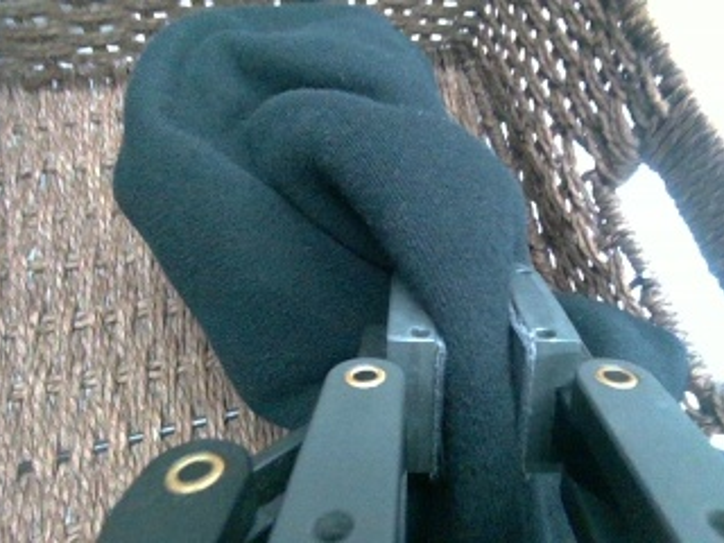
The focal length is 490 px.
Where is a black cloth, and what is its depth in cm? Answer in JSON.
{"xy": [306, 184], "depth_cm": 10.0}
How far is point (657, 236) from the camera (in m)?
0.178
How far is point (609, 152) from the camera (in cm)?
18.4
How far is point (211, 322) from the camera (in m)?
0.114
